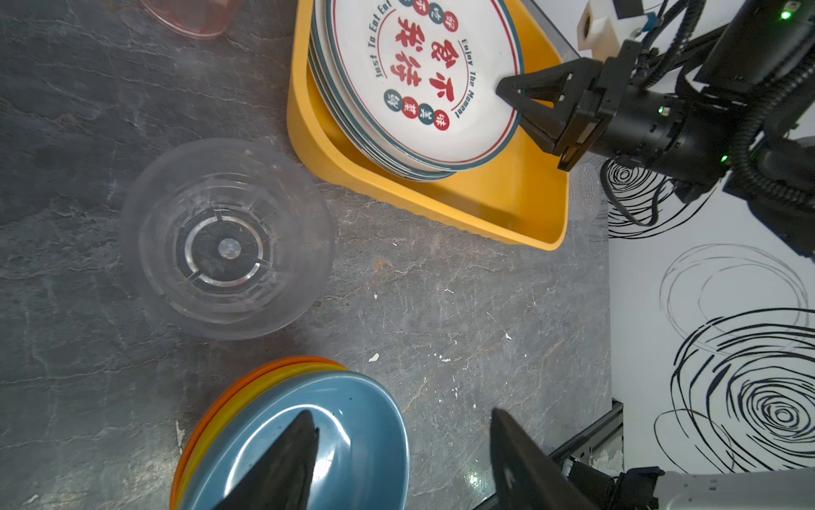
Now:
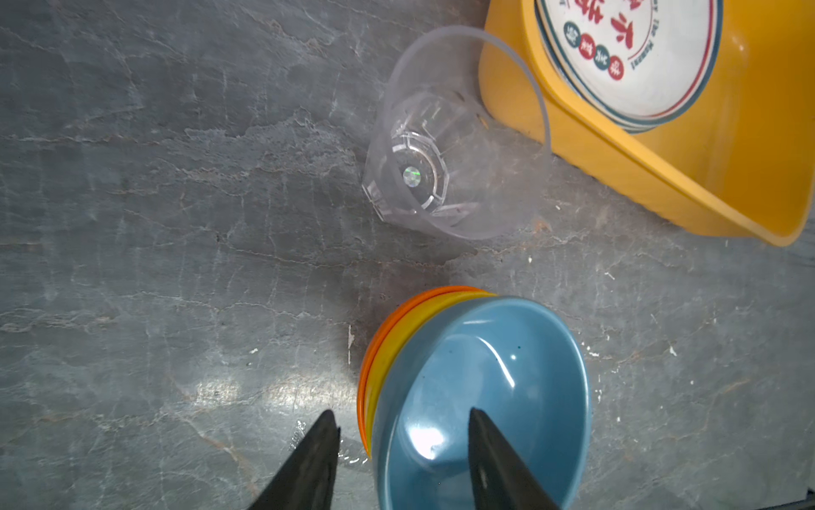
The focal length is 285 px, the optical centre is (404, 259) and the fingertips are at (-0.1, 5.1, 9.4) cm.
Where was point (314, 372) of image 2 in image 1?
[134, 489]
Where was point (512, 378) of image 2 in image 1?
[345, 432]
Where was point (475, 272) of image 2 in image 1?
[321, 322]
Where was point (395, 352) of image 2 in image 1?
[199, 464]
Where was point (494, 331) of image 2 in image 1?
[320, 396]
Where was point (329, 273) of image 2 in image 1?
[138, 373]
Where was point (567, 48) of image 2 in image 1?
[385, 115]
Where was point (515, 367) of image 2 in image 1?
[344, 422]
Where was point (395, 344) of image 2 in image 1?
[202, 452]
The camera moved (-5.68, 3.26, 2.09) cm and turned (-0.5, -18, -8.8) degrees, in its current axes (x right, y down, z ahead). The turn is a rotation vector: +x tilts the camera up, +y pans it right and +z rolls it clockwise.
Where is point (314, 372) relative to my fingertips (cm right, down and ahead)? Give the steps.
In image 1: (134, 489)
Lens distortion: small
With the camera's turn undone = (134, 489) rotated by (0.5, 18, 8.8) degrees = (246, 409)
Shift in x = 246 - 314 = -68 px
Pixels from centre = 246 - 404 = -158 px
Depth = (focal length * move right - pixels from centre * move ahead) / shift = (285 * (-5.68) - (-158) * 2.09) / (-68) = (-1618.8 - (-330.22)) / (-68) = -1288.58 / (-68) = 18.9 cm
Right of the camera ≈ -6.0 cm
Down from the camera ≈ 7.1 cm
Offset = (right, down, depth) - fingertips = (-6.0, 7.1, 18.9) - (-0.1, 5.1, 9.4) = (-5.9, 2.0, 9.5) cm
Is that point where the fingertips would close? no
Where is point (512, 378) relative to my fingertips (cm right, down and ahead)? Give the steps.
In image 1: (345, 432)
Lens distortion: small
With the camera's turn undone = (345, 432) rotated by (0.5, 18, 8.8) degrees = (410, 420)
Shift in x = 410 - 512 = -102 px
Pixels from centre = 410 - 404 = 6 px
Depth = (focal length * move right - pixels from centre * move ahead) / shift = (285 * (-5.68) - 6 * 2.09) / (-102) = (-1618.8 - 12.54) / (-102) = -1631.34 / (-102) = 16.0 cm
Right of the camera ≈ 6.1 cm
Down from the camera ≈ 6.2 cm
Offset = (right, down, depth) - fingertips = (6.1, 6.2, 16.0) - (-0.1, 5.1, 9.4) = (6.2, 1.1, 6.6) cm
Is that point where the fingertips would close? no
